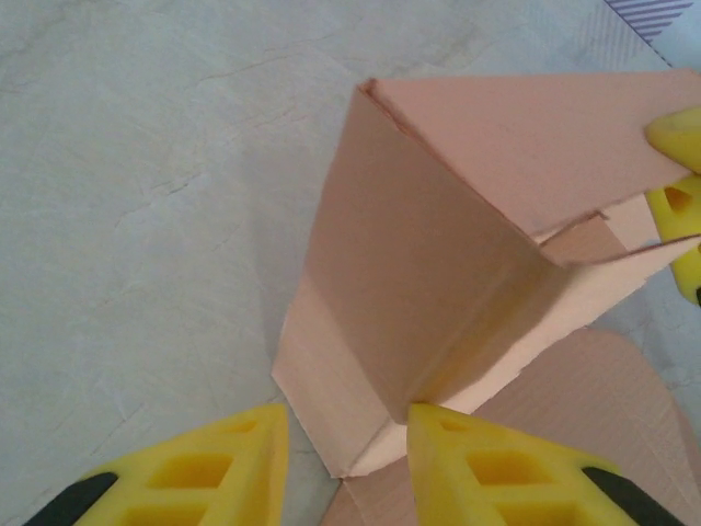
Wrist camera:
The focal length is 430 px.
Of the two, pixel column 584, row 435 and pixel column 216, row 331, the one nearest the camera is pixel column 216, row 331.
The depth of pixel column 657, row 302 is 25.4 cm.
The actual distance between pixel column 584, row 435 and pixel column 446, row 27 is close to 28.2 cm.
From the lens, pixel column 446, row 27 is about 31.4 cm away.
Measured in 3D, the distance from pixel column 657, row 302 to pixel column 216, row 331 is 25.6 cm.
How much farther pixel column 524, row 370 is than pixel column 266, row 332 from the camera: 3.4 cm.
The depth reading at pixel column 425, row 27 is 30.1 cm.
